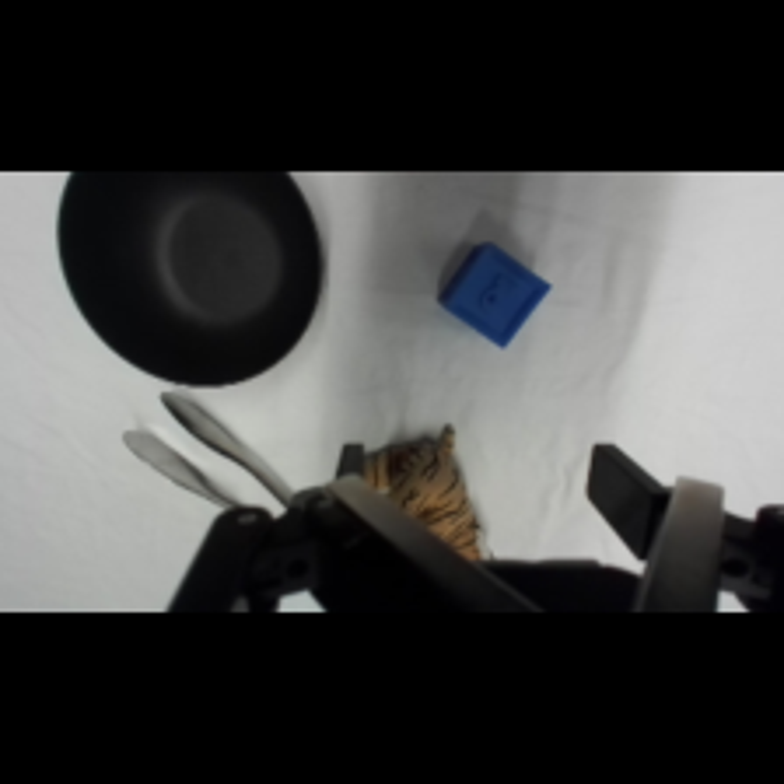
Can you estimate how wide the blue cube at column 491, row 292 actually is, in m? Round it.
0.06

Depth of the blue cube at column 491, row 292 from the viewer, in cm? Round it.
31

